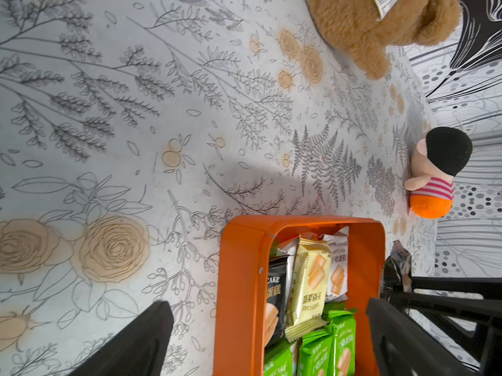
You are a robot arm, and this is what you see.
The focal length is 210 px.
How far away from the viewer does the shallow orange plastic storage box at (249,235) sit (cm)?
15.2
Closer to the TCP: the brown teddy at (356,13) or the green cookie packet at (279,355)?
green cookie packet
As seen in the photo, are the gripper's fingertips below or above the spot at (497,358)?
above
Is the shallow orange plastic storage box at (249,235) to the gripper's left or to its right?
left
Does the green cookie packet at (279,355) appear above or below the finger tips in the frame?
below
